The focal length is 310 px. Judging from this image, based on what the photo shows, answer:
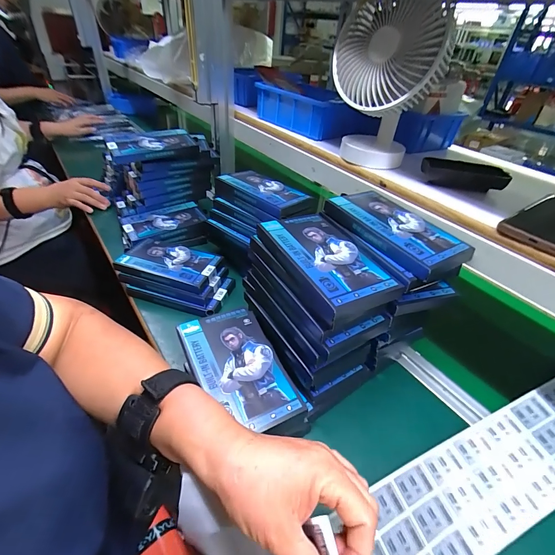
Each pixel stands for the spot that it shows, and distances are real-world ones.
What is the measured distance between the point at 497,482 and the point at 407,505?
0.377 feet

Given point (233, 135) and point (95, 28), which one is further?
point (95, 28)

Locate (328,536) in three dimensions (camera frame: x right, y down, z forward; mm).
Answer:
(32, 166, 199)

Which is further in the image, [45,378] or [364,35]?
[364,35]

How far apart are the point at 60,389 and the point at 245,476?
0.561 ft

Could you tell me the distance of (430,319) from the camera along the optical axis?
60.6 centimetres

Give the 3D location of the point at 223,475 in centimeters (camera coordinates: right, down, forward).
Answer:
(-3.6, 13.1, 20.6)

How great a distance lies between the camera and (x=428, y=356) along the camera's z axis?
0.507m

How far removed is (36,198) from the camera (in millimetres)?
727

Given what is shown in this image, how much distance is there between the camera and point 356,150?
0.478 m

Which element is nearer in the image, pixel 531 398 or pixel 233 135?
pixel 531 398

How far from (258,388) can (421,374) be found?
0.274 metres

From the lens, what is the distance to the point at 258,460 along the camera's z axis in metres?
0.210

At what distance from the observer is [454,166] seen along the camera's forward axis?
1.440 feet

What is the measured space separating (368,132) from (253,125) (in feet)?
0.836

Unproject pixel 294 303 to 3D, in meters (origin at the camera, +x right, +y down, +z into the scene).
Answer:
(0.020, 0.031, 0.361)

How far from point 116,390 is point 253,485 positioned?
0.144 m

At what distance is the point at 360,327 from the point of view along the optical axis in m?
0.352

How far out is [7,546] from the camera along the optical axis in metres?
0.178

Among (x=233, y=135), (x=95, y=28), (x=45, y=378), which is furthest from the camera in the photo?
(x=95, y=28)

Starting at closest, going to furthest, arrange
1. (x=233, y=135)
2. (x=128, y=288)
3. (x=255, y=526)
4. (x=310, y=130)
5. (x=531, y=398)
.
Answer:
1. (x=255, y=526)
2. (x=531, y=398)
3. (x=128, y=288)
4. (x=310, y=130)
5. (x=233, y=135)

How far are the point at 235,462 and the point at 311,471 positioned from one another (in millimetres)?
51

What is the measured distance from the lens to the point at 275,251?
0.374 meters
